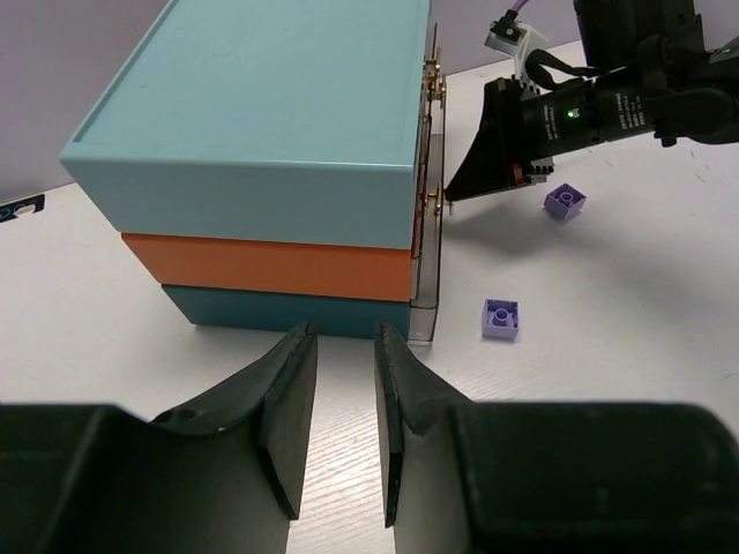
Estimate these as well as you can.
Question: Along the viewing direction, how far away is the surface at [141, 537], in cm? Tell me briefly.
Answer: The depth is 4.2 centimeters.

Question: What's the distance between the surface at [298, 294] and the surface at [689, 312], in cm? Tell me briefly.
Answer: Somewhere around 38.9 centimeters.

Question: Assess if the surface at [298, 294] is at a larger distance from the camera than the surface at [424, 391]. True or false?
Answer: true

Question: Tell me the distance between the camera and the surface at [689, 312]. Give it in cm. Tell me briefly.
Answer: Estimated at 45.0 centimeters.

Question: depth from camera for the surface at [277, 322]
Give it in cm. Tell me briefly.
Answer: Roughly 44.8 centimeters from the viewpoint.

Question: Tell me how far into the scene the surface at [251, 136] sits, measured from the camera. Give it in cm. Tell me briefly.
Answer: About 28.6 centimeters from the camera.

